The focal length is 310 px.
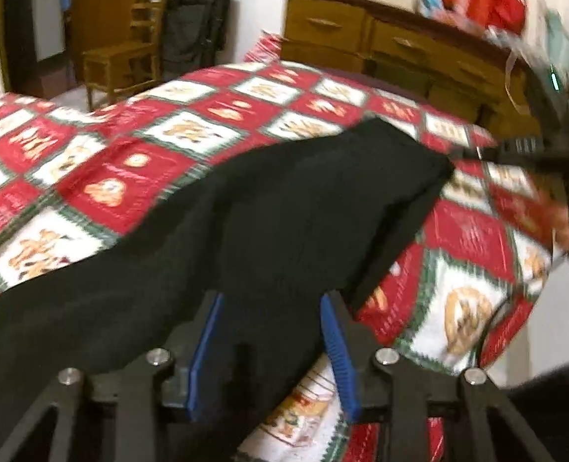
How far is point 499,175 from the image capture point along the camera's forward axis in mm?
352

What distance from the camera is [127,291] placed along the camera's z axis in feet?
0.505

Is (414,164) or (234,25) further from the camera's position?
(234,25)

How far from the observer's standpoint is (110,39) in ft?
5.388

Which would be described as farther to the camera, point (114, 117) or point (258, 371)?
point (114, 117)

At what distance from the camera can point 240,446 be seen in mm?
126

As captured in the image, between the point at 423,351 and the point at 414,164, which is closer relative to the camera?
the point at 423,351

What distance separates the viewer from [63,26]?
2510mm

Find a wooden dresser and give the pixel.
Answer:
[379, 32]

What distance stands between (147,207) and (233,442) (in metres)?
0.170

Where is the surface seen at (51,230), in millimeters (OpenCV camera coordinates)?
(-184, 1, 189)

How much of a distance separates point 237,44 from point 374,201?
1.746m

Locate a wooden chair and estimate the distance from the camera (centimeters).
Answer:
[127,52], 137.8 centimeters

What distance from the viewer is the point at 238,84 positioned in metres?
0.431

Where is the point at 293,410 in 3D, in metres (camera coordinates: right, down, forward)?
(0.006, 0.099, 0.147)

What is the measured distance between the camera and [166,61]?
157.9 cm

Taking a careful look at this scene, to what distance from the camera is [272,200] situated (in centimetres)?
20.7

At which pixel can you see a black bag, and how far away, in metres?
(194, 13), 1.356 metres

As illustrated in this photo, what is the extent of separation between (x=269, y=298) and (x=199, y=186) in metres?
0.090

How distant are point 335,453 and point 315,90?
49.4 cm

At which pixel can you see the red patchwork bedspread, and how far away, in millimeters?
(32, 181), 226 millimeters
